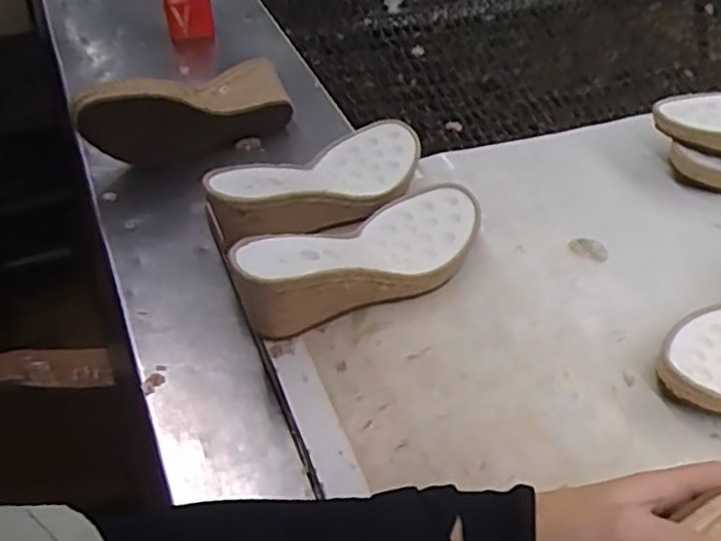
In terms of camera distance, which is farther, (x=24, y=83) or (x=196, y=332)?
(x=24, y=83)

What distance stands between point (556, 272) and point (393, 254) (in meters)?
0.135

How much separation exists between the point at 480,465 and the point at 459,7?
30.28 inches

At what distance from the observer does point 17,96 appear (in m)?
1.195

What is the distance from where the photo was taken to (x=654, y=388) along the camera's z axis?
1.571ft

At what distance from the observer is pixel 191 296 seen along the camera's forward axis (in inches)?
21.46

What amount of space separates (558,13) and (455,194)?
1.895ft

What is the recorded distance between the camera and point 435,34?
946 millimetres

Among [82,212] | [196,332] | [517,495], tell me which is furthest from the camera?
[82,212]

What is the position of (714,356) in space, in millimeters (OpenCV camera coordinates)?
(241, 59, 478)

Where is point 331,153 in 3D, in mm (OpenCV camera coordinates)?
(-26, -103, 621)

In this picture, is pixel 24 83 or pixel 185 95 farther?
pixel 24 83

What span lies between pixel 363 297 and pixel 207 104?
28.3 cm

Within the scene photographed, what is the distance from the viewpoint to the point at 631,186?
666 millimetres

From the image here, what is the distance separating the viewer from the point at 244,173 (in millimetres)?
538

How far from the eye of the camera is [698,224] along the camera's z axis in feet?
2.072

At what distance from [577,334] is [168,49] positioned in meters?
0.581

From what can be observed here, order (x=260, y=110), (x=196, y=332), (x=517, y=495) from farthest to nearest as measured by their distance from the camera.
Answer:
1. (x=260, y=110)
2. (x=196, y=332)
3. (x=517, y=495)

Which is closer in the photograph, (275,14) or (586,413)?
(586,413)

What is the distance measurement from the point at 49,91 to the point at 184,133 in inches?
25.84

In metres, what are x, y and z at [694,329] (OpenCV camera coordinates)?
(0.236, 0.042, 0.495)

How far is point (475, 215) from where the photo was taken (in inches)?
22.54

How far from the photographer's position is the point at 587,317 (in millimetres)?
533
